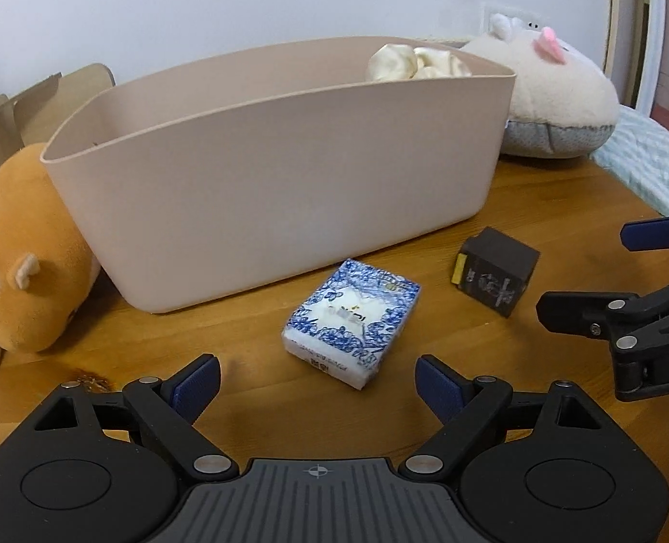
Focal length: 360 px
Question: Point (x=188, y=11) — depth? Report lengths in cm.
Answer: 35.3 cm

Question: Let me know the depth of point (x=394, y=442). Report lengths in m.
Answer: 0.148 m

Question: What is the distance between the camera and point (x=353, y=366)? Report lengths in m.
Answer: 0.162 m

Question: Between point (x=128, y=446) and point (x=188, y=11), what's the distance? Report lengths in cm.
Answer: 50.3 cm

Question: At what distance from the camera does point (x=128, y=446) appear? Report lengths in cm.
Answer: 5.9 cm

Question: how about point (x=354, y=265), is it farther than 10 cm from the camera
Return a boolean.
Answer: True

